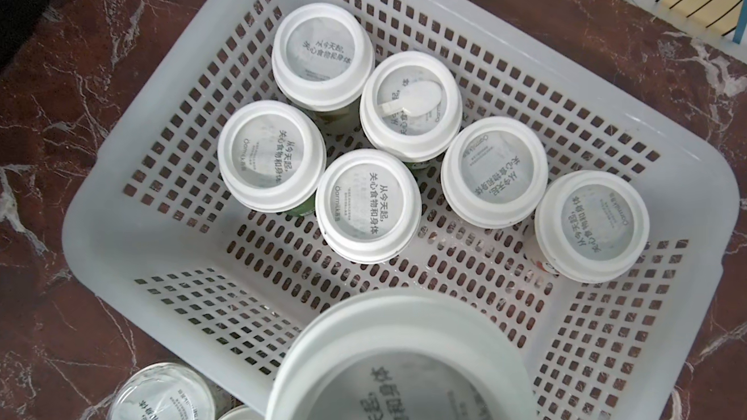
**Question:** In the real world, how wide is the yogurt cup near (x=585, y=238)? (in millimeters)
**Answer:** 68 millimetres

